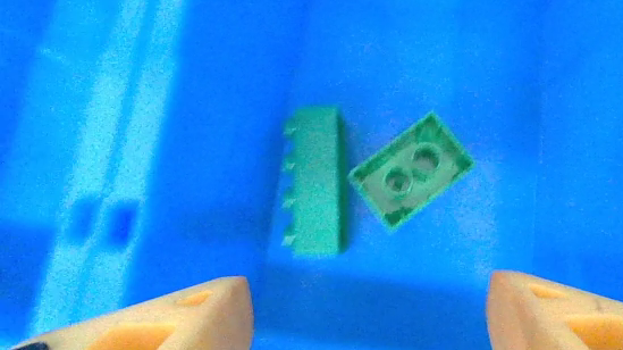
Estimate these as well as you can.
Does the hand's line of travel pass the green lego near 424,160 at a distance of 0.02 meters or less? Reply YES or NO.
NO.
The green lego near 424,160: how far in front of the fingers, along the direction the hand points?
Approximately 10.5 centimeters.
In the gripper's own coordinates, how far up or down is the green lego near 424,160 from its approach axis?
Down by 2.7 centimeters.
